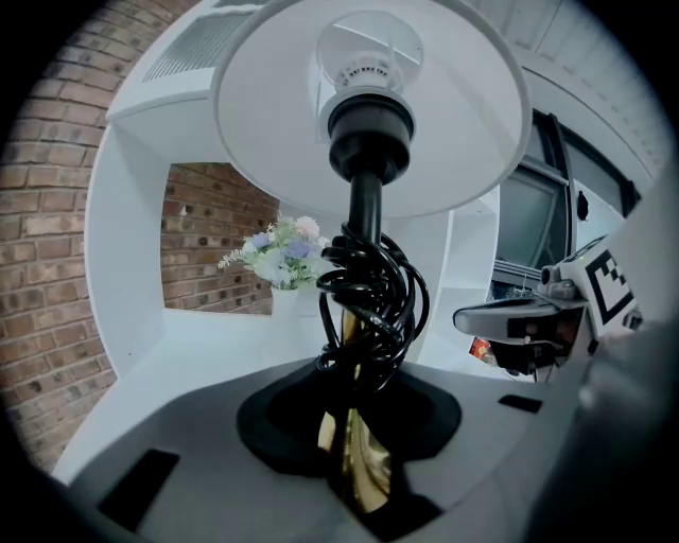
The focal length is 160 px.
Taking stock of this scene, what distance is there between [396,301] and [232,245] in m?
0.784

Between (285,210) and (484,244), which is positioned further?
(285,210)

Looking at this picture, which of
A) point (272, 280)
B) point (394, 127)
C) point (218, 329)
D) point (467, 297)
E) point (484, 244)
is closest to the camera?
point (394, 127)

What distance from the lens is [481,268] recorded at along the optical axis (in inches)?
16.56

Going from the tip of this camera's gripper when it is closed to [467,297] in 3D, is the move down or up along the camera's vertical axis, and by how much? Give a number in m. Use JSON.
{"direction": "down", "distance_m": 0.031}

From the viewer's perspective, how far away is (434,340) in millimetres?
519

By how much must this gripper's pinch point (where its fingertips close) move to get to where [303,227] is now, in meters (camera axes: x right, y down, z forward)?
(-0.088, -0.151, 0.221)

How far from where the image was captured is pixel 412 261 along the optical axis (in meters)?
0.391

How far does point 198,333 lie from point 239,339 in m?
0.125

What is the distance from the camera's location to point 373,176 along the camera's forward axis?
8.2cm

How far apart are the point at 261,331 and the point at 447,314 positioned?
63.1cm

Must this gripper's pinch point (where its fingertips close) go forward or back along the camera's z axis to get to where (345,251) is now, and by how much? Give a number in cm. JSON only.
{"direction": "back", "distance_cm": 3.3}

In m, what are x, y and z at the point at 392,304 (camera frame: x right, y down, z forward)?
(0.025, 0.016, 0.076)

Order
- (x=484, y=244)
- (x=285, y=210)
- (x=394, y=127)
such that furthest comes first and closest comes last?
(x=285, y=210), (x=484, y=244), (x=394, y=127)

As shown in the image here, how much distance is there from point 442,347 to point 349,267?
600 mm

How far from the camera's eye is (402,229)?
432 mm

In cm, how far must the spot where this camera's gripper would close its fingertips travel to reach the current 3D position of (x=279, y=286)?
22.2

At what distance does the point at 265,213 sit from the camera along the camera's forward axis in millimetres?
797

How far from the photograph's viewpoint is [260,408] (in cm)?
4.4

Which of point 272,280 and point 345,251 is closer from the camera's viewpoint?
point 345,251

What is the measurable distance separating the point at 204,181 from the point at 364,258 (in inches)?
28.75

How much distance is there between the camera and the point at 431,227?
1.100 ft

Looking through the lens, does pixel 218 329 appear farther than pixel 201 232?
No

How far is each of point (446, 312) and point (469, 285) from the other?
0.214 m

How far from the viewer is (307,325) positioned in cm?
45.5

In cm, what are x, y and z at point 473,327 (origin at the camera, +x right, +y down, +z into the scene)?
(13.9, 5.7, 13.5)

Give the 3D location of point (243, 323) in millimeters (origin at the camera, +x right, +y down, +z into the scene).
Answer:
(-267, 140, 386)
